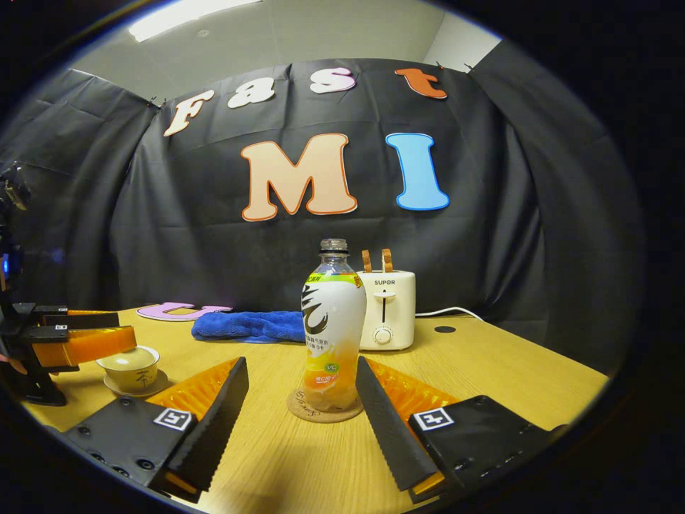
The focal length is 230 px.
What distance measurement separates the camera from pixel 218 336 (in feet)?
1.433

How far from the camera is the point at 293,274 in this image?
75.7 cm

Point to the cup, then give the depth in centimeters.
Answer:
[129,365], 13.7 centimeters

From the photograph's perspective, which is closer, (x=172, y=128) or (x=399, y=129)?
(x=399, y=129)

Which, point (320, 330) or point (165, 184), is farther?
point (165, 184)

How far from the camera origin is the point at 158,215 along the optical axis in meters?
0.784

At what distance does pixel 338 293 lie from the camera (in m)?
0.207

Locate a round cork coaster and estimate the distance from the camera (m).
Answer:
(324, 409), 0.213 m

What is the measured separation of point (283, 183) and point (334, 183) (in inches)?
6.58

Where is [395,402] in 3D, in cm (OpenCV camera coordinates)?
(3.0, 8.1, 9.1)

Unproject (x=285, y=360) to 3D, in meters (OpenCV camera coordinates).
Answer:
(-0.102, 0.220, 0.380)

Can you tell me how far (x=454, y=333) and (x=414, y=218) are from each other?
0.405 m

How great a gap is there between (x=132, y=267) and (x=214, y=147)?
2.381 ft

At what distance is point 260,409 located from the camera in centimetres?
21.0

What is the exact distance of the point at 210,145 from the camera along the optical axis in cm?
75.3

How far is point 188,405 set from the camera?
0.066m

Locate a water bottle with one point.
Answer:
[333,335]

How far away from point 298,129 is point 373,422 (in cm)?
89.9

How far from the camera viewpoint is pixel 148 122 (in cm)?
77.3

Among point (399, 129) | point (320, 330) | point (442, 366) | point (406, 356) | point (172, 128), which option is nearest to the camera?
point (320, 330)
